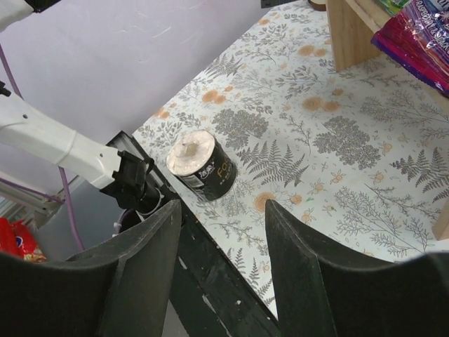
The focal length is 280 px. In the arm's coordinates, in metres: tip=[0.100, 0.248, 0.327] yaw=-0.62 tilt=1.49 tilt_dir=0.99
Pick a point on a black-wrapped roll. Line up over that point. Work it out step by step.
Black-wrapped roll: pixel (198, 161)
Going straight down, the gripper lands at: (317, 303)
Gap right in the image ≈ -0.143 m
Gap up in the image ≈ 0.216 m
Image right, in the arm's axes = (cos(yaw), sin(yaw)) = (cos(-0.62), sin(-0.62)) = (0.814, -0.581)
Image up, in the arm's axes = (-sin(yaw), cos(yaw)) = (0.581, 0.814)
Move = gap right × image right + gap up × image up = -0.143 × (0.814, -0.581) + 0.216 × (0.581, 0.814) = (0.009, 0.259) m
New position = tip + move = (0.100, 0.248) + (0.009, 0.259) = (0.109, 0.507) m
Length of the move = √(0.009² + 0.259²) = 0.259 m
Lined up before moving (within 0.02 m)? 0.259 ≥ 0.02, so no
